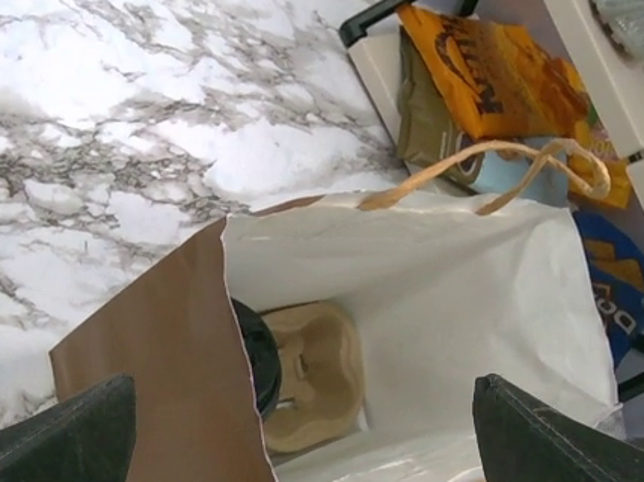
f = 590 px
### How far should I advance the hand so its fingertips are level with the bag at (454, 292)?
17.8 centimeters

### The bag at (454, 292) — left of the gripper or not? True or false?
False

